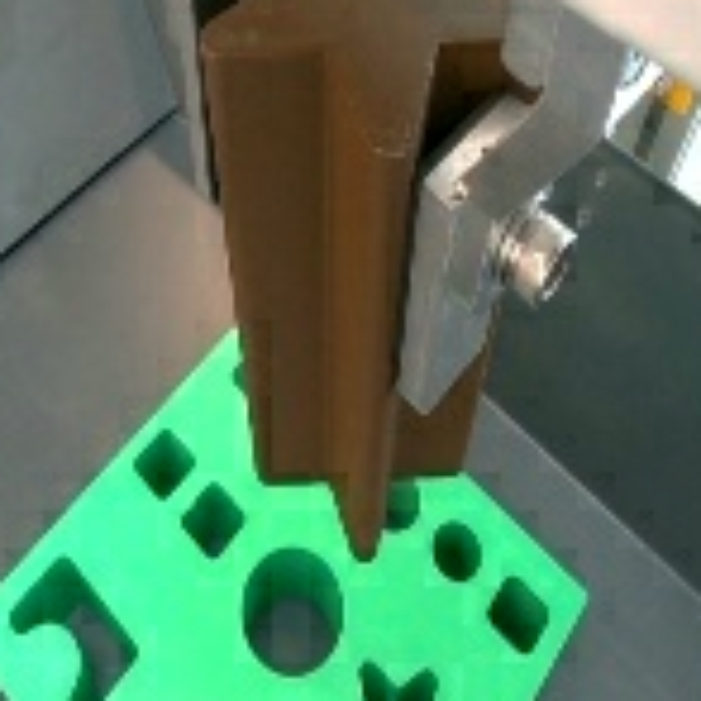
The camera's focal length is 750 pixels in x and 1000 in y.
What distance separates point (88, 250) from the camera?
~0.537 meters
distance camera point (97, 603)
~0.382 meters
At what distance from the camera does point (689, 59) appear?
~0.070 meters
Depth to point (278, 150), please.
~0.124 meters
